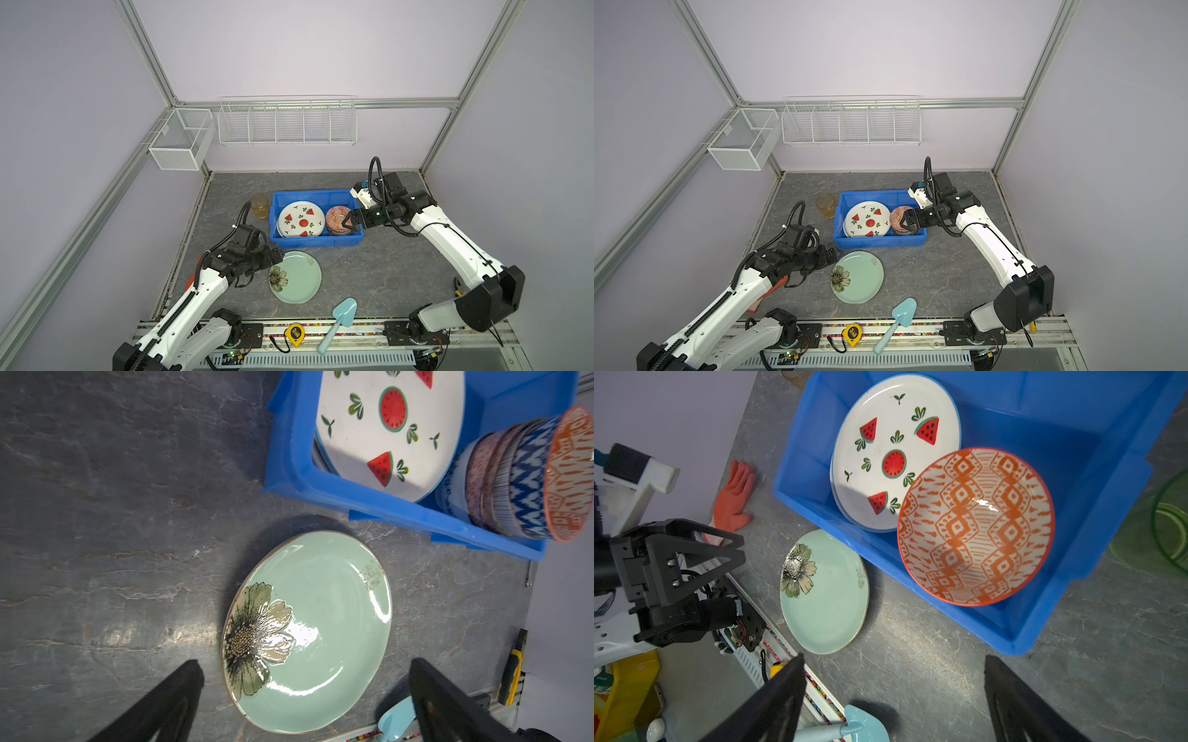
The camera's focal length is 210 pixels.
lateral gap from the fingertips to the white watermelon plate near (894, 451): Right 4 millimeters
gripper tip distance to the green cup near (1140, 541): 285 millimeters
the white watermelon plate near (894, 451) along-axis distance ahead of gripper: 267 millimeters
